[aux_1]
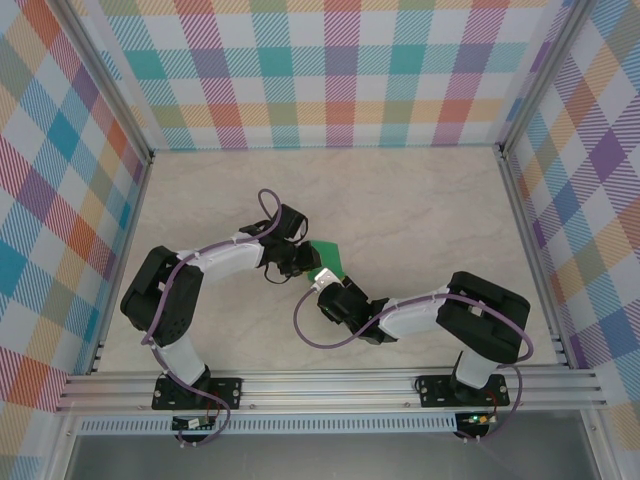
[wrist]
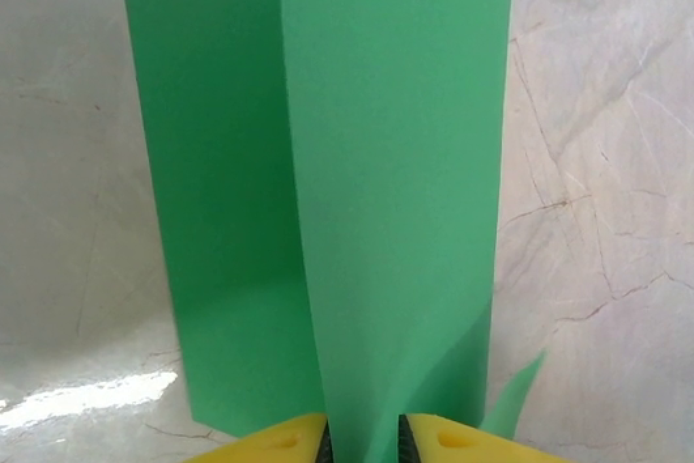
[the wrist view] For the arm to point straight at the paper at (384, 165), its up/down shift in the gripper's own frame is 0.034 metres up.
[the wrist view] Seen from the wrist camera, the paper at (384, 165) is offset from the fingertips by 0.005 metres to the right.
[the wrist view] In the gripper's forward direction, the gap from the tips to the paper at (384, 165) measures 0.056 metres.
